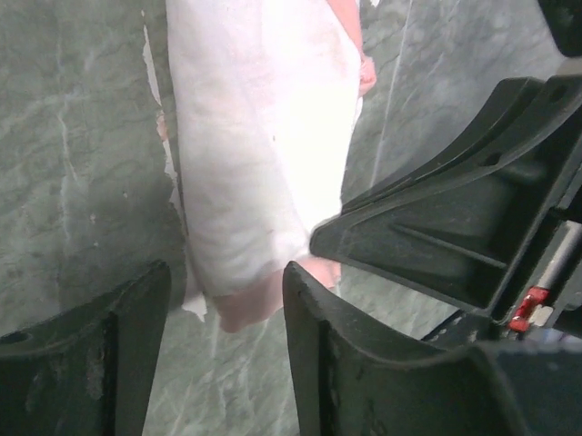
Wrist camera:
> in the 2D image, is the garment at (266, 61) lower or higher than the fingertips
higher
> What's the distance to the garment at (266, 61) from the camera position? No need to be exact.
14 centimetres
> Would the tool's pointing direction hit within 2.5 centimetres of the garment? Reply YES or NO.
NO
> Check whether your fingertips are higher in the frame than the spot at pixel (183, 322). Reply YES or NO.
YES
